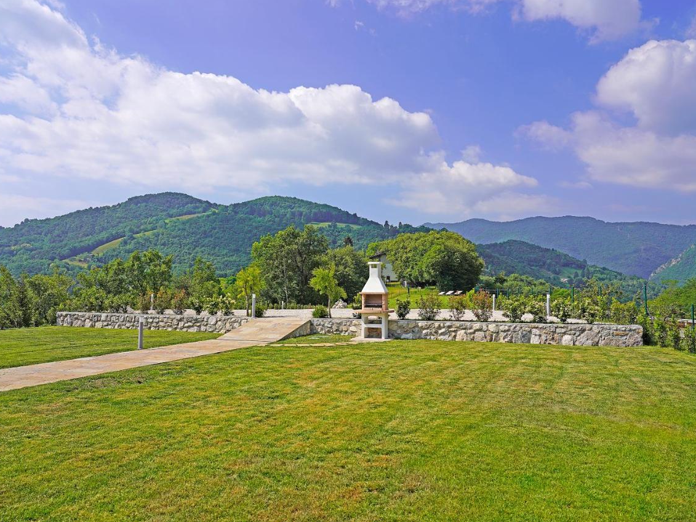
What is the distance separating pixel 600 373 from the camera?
8.70 meters

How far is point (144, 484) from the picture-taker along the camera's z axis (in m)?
3.59

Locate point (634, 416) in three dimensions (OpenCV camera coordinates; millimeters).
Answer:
(3794, 2067, 5852)

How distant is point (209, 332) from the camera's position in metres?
16.8

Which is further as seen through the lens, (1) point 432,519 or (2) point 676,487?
(2) point 676,487

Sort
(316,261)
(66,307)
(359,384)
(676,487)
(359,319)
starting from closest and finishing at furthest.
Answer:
(676,487) → (359,384) → (359,319) → (66,307) → (316,261)

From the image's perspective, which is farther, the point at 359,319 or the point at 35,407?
the point at 359,319

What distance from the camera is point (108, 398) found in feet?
20.1

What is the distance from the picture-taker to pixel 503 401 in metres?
6.50

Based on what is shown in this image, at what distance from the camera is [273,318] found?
16.7 metres

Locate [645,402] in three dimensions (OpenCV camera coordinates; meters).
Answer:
(4.43, 2.11, 6.58)

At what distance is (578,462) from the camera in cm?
429

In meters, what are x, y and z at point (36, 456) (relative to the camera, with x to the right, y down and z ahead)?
(-2.96, 1.86, 4.04)

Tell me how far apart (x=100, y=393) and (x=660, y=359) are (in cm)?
1170

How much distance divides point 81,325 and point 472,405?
720 inches

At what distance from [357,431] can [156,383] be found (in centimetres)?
390

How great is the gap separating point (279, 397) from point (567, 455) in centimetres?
383

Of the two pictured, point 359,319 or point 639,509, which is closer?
point 639,509

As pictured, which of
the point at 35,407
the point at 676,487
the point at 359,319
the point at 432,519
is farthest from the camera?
the point at 359,319

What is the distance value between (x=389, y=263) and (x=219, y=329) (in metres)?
48.7

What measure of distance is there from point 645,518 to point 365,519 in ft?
7.07

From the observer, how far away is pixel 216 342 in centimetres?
1291

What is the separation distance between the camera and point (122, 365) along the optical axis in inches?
339
